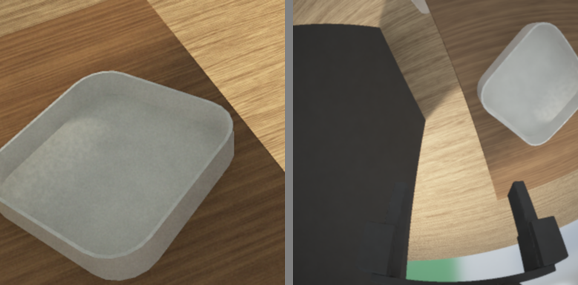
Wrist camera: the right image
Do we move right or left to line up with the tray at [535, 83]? right
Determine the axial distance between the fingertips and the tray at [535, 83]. 21.5 centimetres
